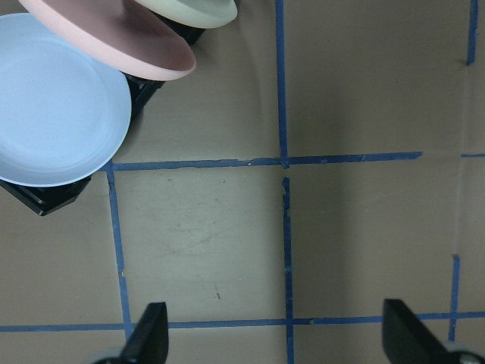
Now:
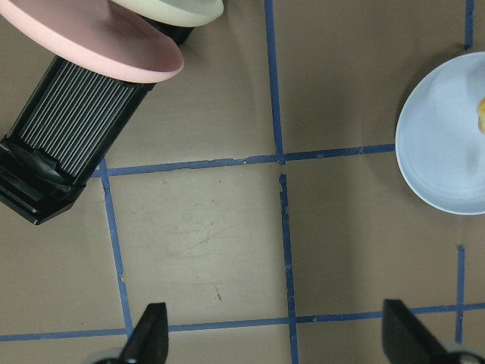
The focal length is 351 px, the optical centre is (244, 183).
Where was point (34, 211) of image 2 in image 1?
[40, 202]
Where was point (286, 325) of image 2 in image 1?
[284, 326]
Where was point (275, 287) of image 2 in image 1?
[273, 288]
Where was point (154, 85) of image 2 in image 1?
[163, 83]
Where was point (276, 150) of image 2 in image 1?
[280, 153]
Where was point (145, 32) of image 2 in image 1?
[159, 33]
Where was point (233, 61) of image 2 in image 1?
[243, 64]
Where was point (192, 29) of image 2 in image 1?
[203, 31]
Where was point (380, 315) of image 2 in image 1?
[375, 319]
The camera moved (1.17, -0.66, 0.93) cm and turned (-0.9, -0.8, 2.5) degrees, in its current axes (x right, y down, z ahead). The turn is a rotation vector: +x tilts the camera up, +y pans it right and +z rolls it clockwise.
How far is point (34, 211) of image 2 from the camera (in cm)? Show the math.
Match in image 1: (40, 202)
Lens distortion: small
Corrected for the turn = (40, 202) rotated by (0.9, 0.8, -2.5) degrees = (48, 205)
Parallax in x = 48 - 34 = 14 px
Pixels from centre = 48 - 244 = -196 px
Depth = (focal length * move right - pixels from centre * move ahead) / parallax = (351 * 1.17 - (-196) * 0.93) / 14 = (410.67 - (-182.28)) / 14 = 592.95 / 14 = 42.4 cm
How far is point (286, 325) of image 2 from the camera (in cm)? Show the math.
Match in image 1: (284, 326)
Lens distortion: small
Corrected for the turn = (284, 326) rotated by (0.9, 0.8, -2.5) degrees = (295, 318)
Parallax in x = 295 - 286 = 9 px, too small to triangulate
Depth ≈ 51.3 cm
